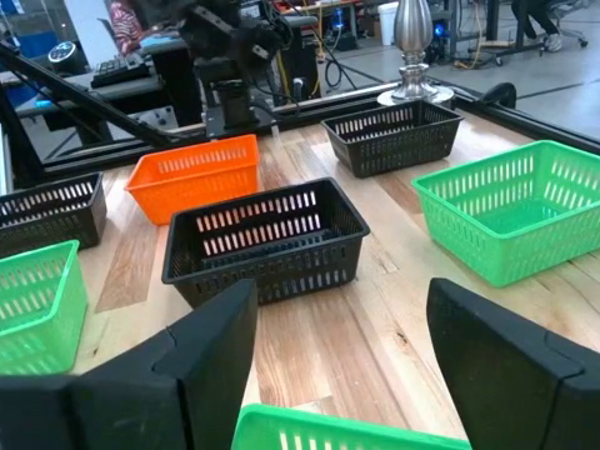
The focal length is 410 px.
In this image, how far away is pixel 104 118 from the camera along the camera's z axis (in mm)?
654

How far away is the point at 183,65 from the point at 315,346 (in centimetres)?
93.8

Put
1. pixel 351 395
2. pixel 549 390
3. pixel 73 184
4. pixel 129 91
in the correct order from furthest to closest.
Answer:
1. pixel 129 91
2. pixel 73 184
3. pixel 351 395
4. pixel 549 390

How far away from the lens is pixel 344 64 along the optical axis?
125.07 inches

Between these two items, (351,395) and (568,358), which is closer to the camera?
(568,358)

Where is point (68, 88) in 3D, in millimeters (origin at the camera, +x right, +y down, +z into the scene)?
(-361, -213, 624)

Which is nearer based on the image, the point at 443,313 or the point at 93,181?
the point at 443,313

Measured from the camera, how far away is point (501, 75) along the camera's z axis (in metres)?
2.801

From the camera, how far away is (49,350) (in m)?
0.295

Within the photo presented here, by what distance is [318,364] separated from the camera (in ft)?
0.935

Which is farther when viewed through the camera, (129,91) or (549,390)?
(129,91)

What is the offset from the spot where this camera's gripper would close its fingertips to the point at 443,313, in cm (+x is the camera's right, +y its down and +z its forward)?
(2.3, 0.2, -1.5)

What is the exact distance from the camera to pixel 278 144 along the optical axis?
0.683 meters

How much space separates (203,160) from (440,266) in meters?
0.333

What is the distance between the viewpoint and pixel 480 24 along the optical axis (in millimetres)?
2828

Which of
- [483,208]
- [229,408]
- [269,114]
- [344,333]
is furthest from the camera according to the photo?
[269,114]

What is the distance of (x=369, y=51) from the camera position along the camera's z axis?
3486 mm

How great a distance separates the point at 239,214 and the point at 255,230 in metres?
0.024

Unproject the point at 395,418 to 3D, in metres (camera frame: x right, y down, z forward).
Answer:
(0.058, 0.117, 0.243)

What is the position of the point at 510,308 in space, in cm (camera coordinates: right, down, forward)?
(16.0, 6.3, 30.6)

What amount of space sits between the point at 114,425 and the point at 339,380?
9.78 inches

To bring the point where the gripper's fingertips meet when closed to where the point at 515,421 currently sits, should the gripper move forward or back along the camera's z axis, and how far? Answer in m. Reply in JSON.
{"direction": "back", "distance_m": 0.041}

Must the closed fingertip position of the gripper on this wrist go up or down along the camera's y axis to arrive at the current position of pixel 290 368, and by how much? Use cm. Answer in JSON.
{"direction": "down", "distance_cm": 8.2}

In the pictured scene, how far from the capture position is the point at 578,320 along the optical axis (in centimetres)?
28.7

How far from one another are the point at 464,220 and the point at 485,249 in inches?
1.07

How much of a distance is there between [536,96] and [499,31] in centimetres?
85.1

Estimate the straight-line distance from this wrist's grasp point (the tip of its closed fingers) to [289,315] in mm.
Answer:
229
